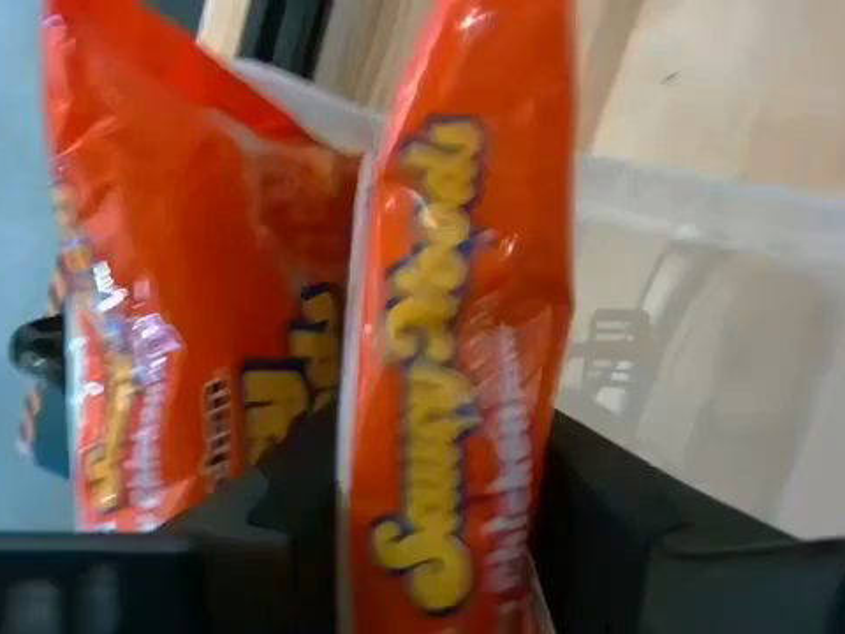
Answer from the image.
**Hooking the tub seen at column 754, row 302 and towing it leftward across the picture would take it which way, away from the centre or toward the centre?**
toward the centre

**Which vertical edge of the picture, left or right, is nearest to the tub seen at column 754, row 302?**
right

